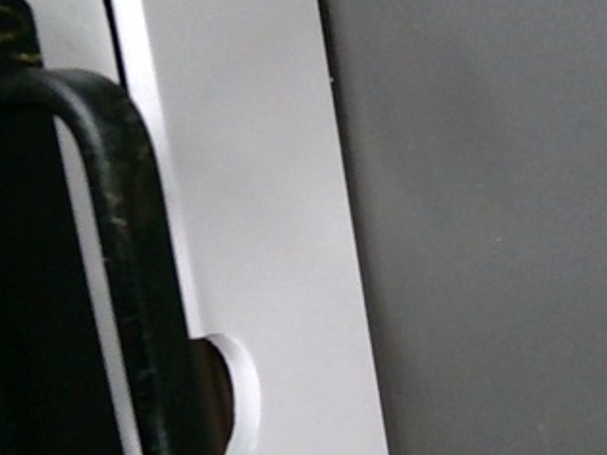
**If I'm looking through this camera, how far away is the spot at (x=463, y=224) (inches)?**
10.8 inches

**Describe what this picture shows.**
A close-up of a smooth white panel with a rounded notch in its edge, next to a plain grey surface, with a dark, scuffed, curved bar on the left.

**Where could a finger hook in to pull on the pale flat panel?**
At its rounded cutout.

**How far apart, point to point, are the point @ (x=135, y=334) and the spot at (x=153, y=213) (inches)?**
0.9 inches

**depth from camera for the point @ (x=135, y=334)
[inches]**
5.6 inches

